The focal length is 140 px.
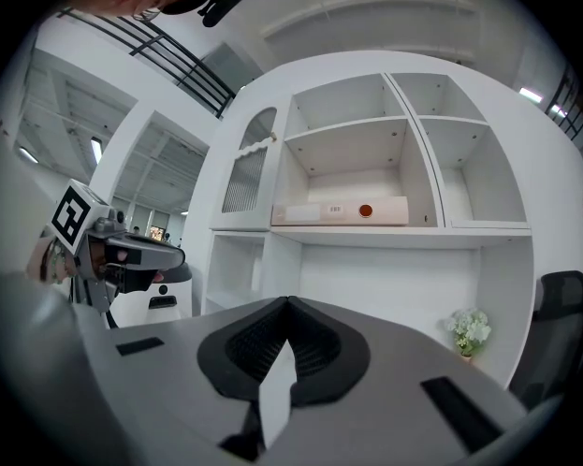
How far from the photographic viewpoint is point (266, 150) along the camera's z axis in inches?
17.02

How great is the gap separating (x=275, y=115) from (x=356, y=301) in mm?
755

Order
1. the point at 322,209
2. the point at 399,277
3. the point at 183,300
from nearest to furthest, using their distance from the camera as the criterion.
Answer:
the point at 322,209 → the point at 399,277 → the point at 183,300

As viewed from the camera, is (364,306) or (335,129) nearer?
(335,129)

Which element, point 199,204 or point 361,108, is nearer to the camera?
point 361,108

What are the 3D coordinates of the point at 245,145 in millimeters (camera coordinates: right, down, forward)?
(-186, -355, 506)

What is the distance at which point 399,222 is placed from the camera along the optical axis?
229 mm

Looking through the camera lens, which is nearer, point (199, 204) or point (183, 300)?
point (183, 300)

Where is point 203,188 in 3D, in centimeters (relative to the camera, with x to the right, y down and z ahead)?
(-77.1, -39.0, 109.4)

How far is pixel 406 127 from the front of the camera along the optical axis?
263mm

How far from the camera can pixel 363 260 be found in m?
0.453

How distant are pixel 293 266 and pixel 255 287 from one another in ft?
0.901

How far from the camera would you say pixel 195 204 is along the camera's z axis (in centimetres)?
111.2

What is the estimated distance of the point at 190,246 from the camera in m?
0.997

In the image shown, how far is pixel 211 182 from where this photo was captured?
40.81 inches

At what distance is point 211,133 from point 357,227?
196.0cm

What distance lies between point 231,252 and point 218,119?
1.882 m

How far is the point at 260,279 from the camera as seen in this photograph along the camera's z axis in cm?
35.7

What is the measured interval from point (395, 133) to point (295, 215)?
37.4 centimetres

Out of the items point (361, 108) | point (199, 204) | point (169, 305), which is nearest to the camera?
point (361, 108)

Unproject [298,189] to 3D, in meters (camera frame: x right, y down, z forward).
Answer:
(0.024, -0.161, 0.508)

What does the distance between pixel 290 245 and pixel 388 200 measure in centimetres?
31.8

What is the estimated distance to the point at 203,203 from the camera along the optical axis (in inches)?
40.34
